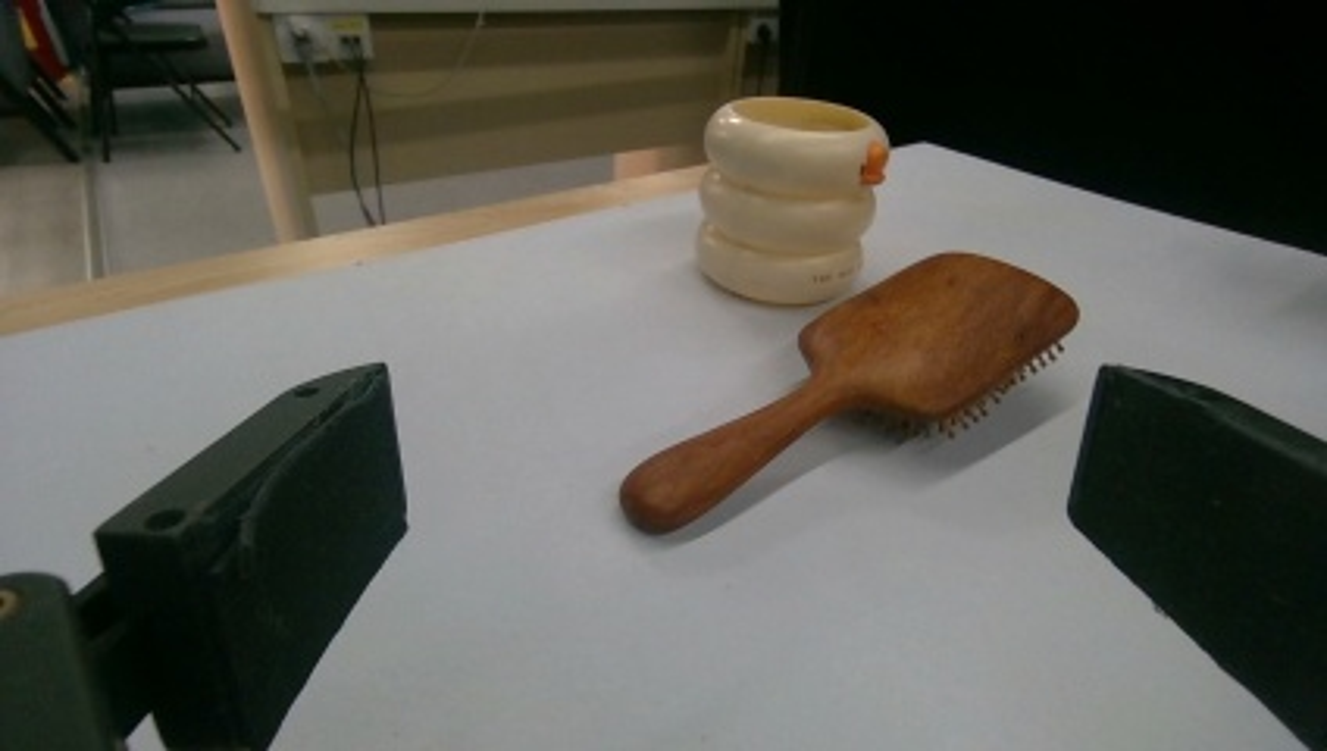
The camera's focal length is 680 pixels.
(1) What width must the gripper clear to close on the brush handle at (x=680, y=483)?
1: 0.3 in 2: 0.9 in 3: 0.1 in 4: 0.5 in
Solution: 2
